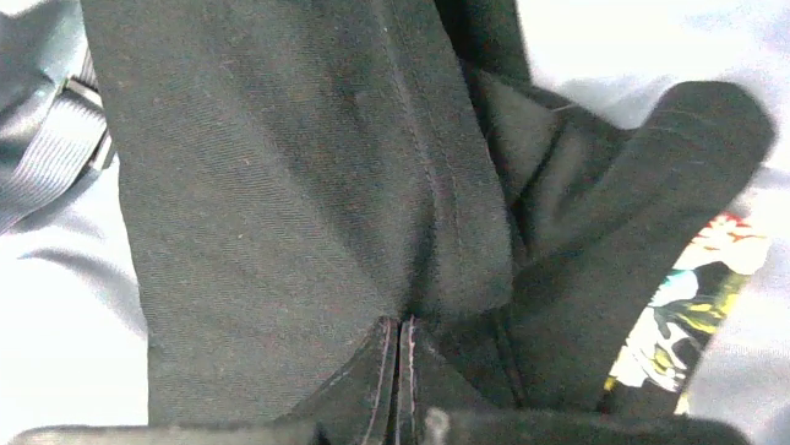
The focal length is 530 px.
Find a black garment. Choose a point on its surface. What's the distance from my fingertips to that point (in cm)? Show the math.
Where the fingertips would meet: at (376, 330), depth ≈ 14.9 cm
Black garment: at (328, 213), depth ≈ 14.0 cm
Ahead = object depth - fingertip depth = 14.0 - 14.9 = -0.9 cm
Right of the fingertips ≈ -1.2 cm
Down from the fingertips ≈ -3.2 cm
Distance = √(ahead² + right² + down²) = √((-0.9)² + (-1.2)² + (-3.2)²) = 3.5 cm
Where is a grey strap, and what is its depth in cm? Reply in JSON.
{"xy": [69, 146], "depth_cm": 21.7}
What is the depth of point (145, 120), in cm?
15.3
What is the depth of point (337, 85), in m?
0.142
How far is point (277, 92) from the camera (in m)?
0.141
